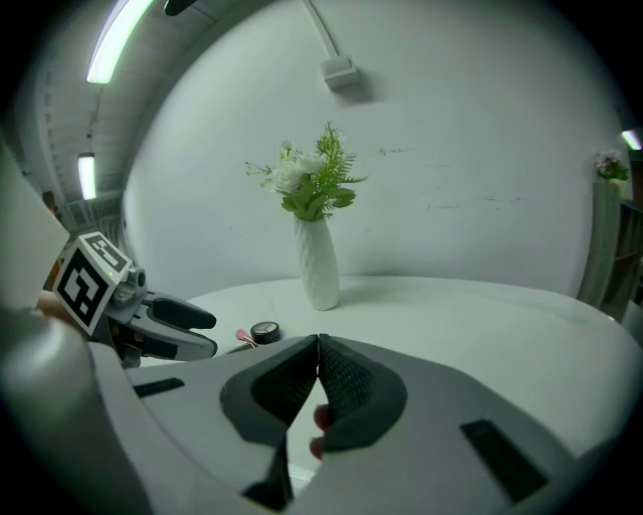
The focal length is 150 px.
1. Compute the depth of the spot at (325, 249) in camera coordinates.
261 millimeters
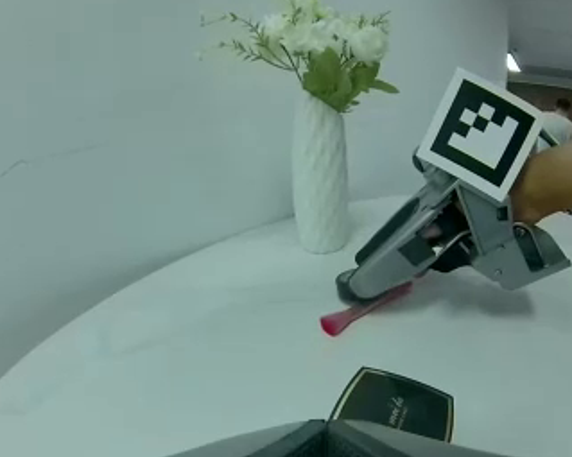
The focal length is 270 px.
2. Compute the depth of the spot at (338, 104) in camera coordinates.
305 millimeters
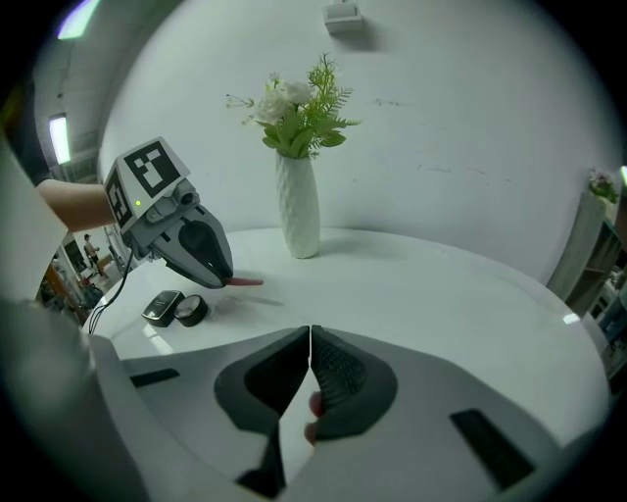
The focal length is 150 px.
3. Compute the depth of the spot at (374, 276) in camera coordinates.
220 millimeters
